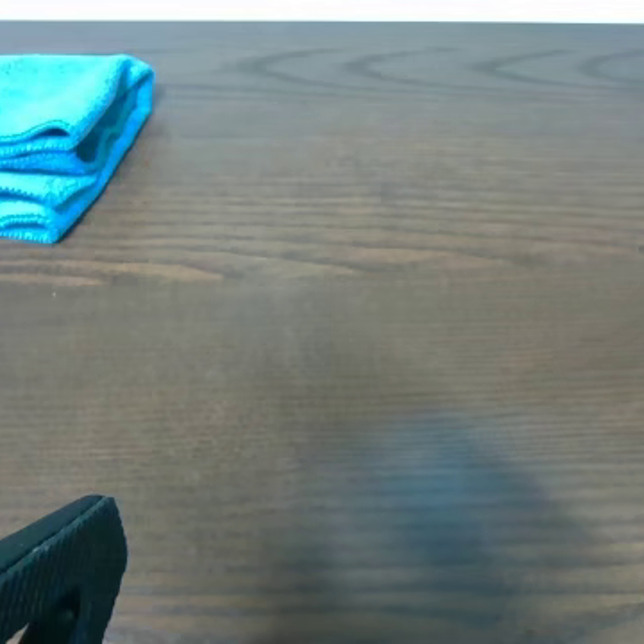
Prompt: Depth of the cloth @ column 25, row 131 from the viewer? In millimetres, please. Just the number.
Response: 309

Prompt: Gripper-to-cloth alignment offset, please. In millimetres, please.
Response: left: 194, then up: 29

